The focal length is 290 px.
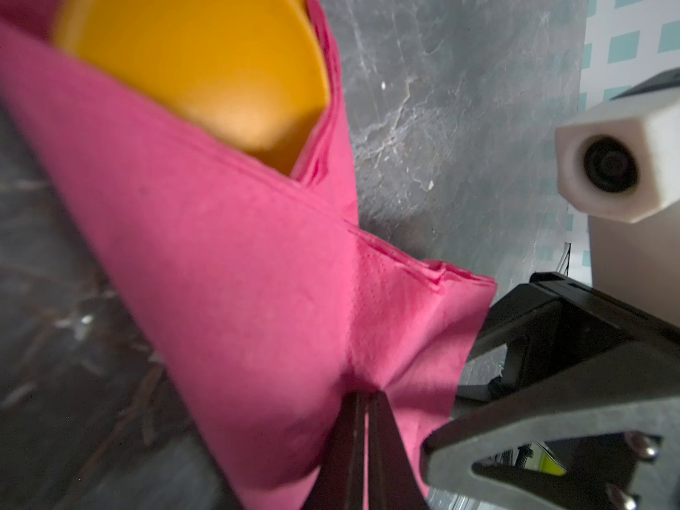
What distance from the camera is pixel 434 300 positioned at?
0.301 ft

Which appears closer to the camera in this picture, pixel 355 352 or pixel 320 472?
pixel 320 472

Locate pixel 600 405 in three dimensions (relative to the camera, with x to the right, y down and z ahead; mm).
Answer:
(74, 40, 76)

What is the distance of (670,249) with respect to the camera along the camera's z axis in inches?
3.34

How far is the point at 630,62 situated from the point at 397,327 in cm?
53.0

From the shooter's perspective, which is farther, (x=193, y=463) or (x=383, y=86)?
(x=383, y=86)

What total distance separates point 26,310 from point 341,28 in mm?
90

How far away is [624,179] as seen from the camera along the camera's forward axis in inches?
3.24

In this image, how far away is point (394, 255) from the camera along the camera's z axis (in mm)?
84

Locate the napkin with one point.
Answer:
(237, 287)

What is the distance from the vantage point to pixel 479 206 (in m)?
0.168

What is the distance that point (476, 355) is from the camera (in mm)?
117

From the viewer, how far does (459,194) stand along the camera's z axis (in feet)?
0.483

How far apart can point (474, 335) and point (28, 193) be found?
12.6 cm

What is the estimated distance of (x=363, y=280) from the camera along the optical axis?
0.269ft

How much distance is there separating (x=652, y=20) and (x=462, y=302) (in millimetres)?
510

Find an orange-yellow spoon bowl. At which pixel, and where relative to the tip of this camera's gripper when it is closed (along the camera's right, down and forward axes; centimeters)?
[199,75], offset (-3.2, -7.8, -4.3)

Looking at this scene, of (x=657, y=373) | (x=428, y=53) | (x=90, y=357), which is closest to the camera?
(x=90, y=357)

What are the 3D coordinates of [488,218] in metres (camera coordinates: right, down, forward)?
(0.100, -0.023, 0.182)
